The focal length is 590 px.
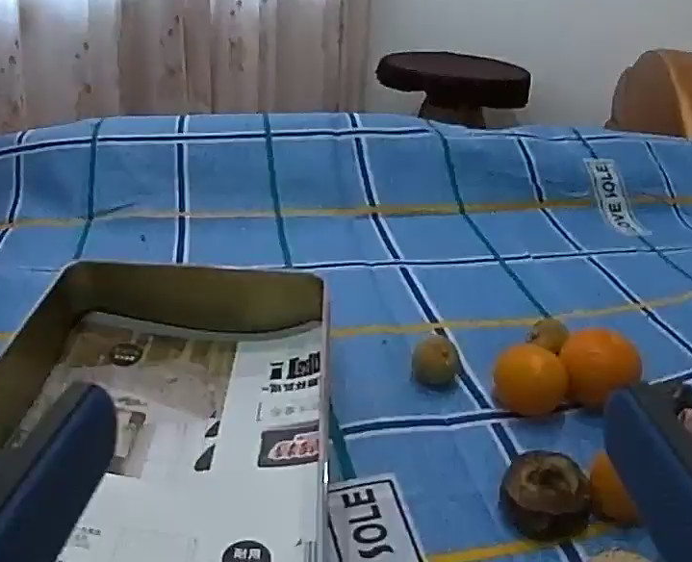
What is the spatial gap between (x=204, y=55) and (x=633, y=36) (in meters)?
1.813

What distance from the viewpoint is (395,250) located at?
0.430m

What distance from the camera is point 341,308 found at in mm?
364

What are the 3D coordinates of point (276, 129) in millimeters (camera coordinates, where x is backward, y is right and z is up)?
(-496, -61, 131)

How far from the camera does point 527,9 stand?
2276 mm

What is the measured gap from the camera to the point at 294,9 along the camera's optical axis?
199.2 cm

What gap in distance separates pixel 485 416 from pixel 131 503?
172 mm

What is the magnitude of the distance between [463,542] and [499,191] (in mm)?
344

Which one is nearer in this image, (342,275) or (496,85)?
(342,275)

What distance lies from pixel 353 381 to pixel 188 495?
0.109 meters

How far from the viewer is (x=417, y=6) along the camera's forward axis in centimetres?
242.3

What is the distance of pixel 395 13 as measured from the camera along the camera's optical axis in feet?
8.101

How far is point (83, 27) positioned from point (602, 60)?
2.090m

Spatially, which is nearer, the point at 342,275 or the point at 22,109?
the point at 342,275

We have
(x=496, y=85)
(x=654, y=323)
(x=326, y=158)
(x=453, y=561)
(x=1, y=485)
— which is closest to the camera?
(x=1, y=485)

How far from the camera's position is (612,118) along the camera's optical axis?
2.037 meters

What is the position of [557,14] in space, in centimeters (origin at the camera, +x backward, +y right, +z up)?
(-224.0, 92.1, 113.5)

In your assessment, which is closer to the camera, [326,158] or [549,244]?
[549,244]

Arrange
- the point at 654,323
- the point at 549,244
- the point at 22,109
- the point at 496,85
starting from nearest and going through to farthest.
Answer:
the point at 654,323 < the point at 549,244 < the point at 22,109 < the point at 496,85

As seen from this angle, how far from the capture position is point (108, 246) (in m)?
0.414

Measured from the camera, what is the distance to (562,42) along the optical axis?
90.05 inches

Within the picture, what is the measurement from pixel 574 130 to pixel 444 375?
363 millimetres

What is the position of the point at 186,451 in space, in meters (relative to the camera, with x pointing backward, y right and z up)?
(-0.254, -0.072, -0.079)
